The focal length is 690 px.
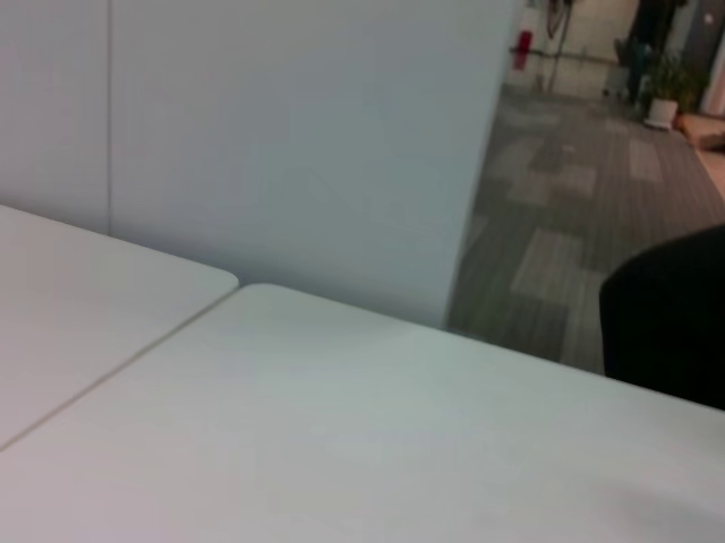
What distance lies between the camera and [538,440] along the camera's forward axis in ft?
1.703

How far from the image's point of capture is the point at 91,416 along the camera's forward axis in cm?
47.9

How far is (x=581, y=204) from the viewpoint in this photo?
3644 millimetres

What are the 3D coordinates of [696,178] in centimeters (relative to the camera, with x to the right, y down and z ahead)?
(225.0, -64.4, 459.4)

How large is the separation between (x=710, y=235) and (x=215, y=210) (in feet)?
1.809

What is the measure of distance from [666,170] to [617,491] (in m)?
4.731

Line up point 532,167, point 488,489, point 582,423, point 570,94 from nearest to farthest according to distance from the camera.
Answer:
1. point 488,489
2. point 582,423
3. point 532,167
4. point 570,94

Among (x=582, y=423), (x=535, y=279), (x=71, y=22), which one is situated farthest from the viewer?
(x=535, y=279)

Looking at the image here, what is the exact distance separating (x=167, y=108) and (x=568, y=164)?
410.6cm

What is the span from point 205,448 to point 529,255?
2.503m

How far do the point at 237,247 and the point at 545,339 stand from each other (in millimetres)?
1576

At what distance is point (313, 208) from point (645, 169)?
14.693ft

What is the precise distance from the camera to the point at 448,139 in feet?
2.069

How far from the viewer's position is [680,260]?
77.4 cm

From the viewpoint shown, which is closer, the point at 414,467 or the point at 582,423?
the point at 414,467

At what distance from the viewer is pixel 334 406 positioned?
527 millimetres

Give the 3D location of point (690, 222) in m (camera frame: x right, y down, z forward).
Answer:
(1.726, -0.275, 3.583)

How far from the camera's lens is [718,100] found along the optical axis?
6.444 meters

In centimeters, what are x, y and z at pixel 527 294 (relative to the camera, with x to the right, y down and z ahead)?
(61.1, 6.8, 244.5)

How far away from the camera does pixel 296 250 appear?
72.1 centimetres

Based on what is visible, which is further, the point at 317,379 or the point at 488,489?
the point at 317,379

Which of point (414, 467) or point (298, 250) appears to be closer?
point (414, 467)

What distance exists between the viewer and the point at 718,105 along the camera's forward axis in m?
6.457
